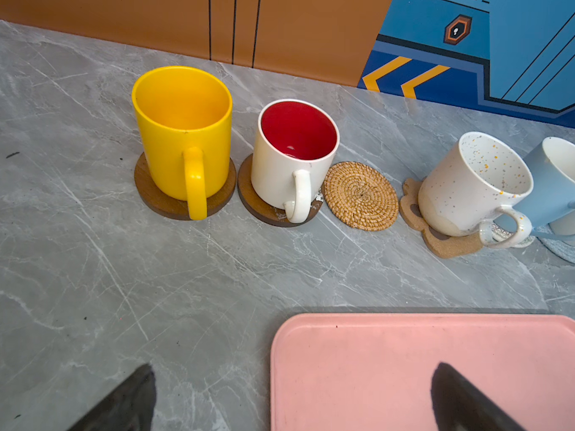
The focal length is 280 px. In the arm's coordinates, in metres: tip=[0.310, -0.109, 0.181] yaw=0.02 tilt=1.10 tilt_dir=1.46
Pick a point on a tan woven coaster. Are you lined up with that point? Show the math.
Tan woven coaster: pixel (360, 195)
Where the gripper would land if lowered straight down: (241, 415)
Gap right in the picture ≈ 0.133 m
Gap up in the picture ≈ 0.229 m
Picture right, in the arm's axes = (cos(yaw), sin(yaw)) = (cos(0.02), sin(0.02)) = (1.000, 0.020)
Picture up, in the arm's axes = (-sin(yaw), cos(yaw)) = (-0.020, 1.000)
Move = gap right * picture right + gap up * picture up = 0.133 * (1.000, 0.020) + 0.229 * (-0.020, 1.000) = (0.128, 0.232) m
New position = tip + move = (0.310, -0.109) + (0.128, 0.232) = (0.438, 0.123) m
Distance to move = sqrt(0.128^2 + 0.232^2) = 0.265 m
Lined up (within 0.02 m)? 0.265 >= 0.02, so no
